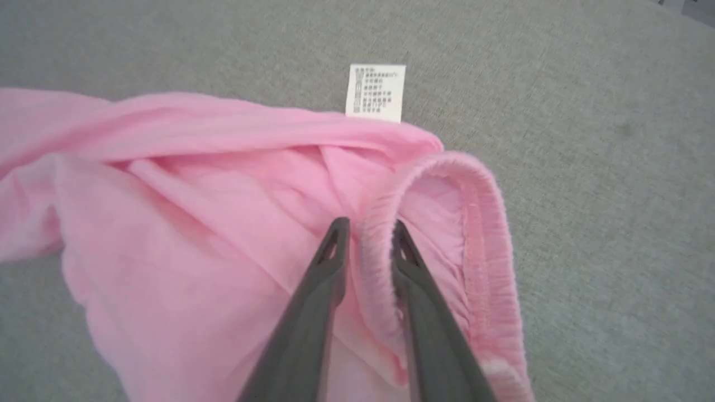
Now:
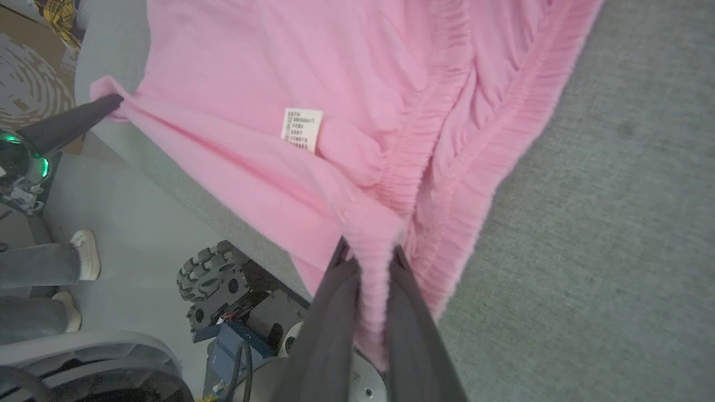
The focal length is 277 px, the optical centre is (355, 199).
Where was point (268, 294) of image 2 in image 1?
out of view
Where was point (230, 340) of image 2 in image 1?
out of view
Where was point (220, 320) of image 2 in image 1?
out of view
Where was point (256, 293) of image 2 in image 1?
out of view
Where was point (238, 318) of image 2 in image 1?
out of view
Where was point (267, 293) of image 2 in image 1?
out of view
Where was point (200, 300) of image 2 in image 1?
out of view
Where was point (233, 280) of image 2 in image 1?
out of view
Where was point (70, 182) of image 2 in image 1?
out of view
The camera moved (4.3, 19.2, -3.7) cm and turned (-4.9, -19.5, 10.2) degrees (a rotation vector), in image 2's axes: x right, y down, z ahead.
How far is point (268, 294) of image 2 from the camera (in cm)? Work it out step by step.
Same point in image 1: out of view, so can't triangulate
Depth ≈ 49.7 cm
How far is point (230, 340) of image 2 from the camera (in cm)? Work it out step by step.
Same point in image 1: out of view, so can't triangulate
Depth ≈ 48.0 cm
